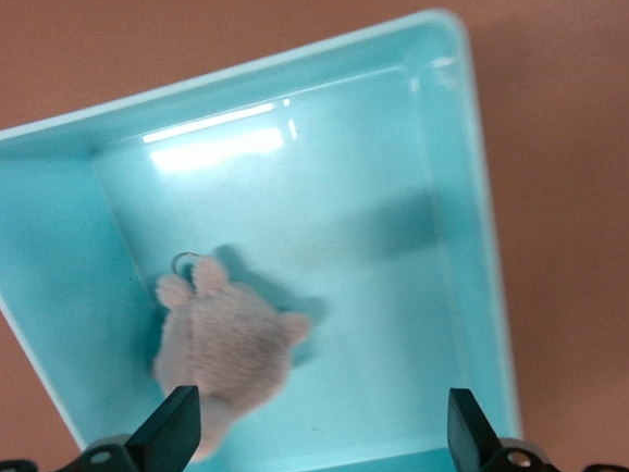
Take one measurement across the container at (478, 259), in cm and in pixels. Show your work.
Real size: about 24.3 cm
Edges: (6, 316), (496, 250)
Apparent size = sqrt((496 - 6)^2 + (316 - 250)^2) = 494 px
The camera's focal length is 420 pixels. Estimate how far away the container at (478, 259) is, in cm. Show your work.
Distance = focal length * real size / apparent size = 420 * 24.3 / 494 = 20.7 cm
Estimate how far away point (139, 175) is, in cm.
28.1
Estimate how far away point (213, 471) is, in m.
0.347
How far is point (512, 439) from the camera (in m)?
0.161
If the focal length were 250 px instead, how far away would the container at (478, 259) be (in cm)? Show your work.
Distance = focal length * real size / apparent size = 250 * 24.3 / 494 = 12.3 cm
